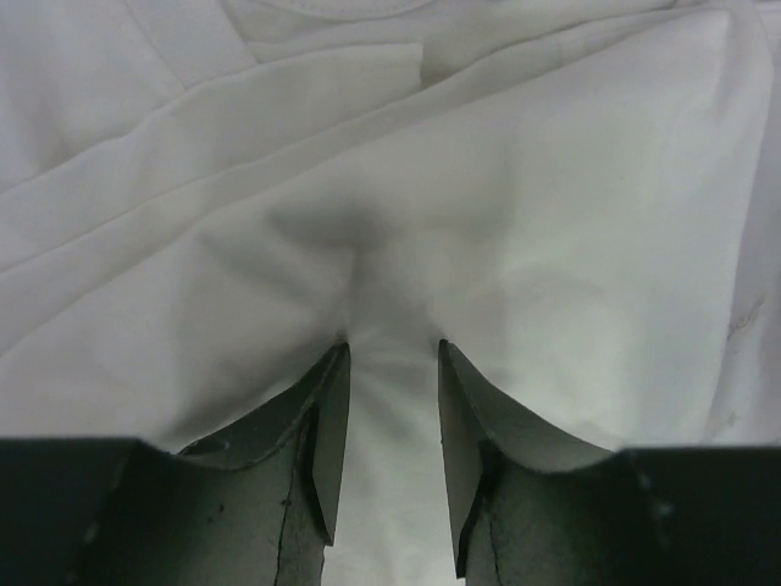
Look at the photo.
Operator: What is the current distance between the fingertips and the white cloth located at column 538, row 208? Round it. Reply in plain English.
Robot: Distance from the fingertips to the white cloth: 7 cm.
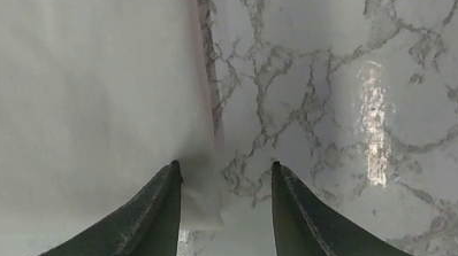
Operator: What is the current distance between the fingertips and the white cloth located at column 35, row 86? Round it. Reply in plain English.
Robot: Distance from the fingertips to the white cloth: 7 cm.
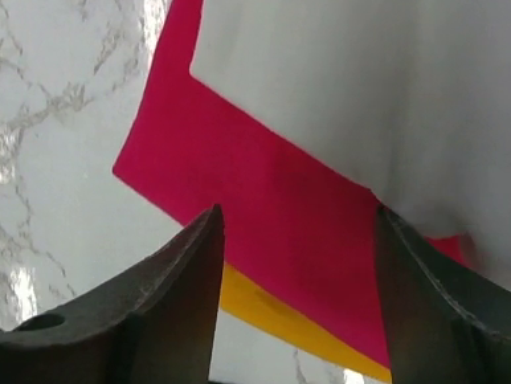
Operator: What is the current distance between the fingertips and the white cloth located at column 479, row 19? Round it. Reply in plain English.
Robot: Distance from the fingertips to the white cloth: 7 cm.
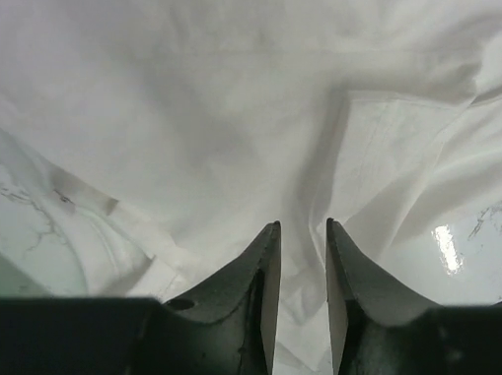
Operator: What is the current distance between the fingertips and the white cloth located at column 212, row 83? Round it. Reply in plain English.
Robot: Distance from the fingertips to the white cloth located at column 212, row 83: 9 cm.
